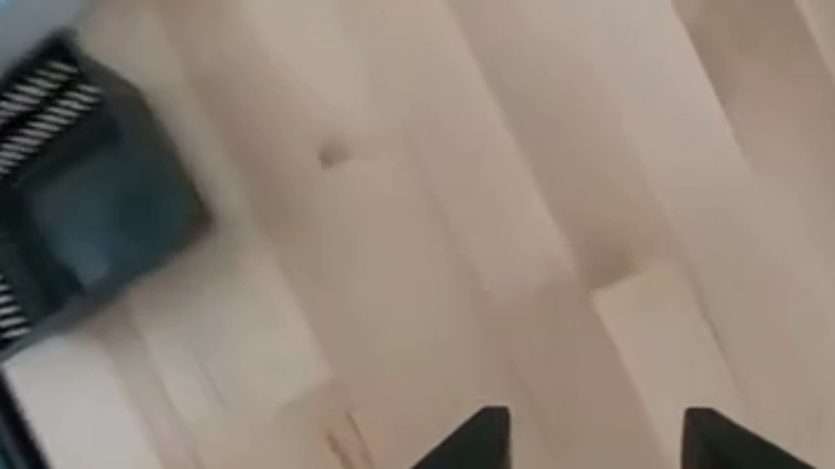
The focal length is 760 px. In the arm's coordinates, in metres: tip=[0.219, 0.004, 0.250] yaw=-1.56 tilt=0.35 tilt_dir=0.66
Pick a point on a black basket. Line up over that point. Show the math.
Black basket: at (41, 205)
Spot straight below the gripper: (667, 306)
Error right in the image ≈ -0.343 m
Error up in the image ≈ 0.053 m
Image right, in the arm's axes = (cos(yaw), sin(yaw)) = (cos(-1.56), sin(-1.56)) = (0.011, -1.000)
Image up, in the arm's axes = (-sin(yaw), cos(yaw)) = (1.000, 0.011)
Move = error right × image right + error up × image up = -0.343 × (0.011, -1.000) + 0.053 × (1.000, 0.011) = (0.049, 0.344) m
New position = tip + move = (0.219, 0.004) + (0.049, 0.344) = (0.268, 0.348) m
Distance to move = √(0.049² + 0.344²) = 0.347 m
Lined up before moving (within 0.02 m)? 0.347 ≥ 0.02, so no
